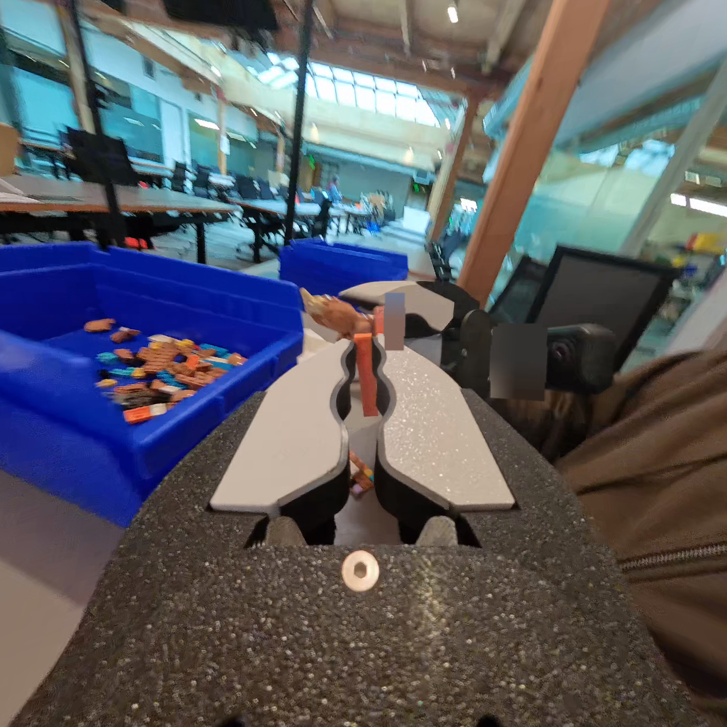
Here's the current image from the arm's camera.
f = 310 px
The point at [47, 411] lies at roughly 0.6 ft from the camera.
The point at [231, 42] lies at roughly 14.2 ft from the camera.
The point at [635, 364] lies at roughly 7.2 ft from the camera.
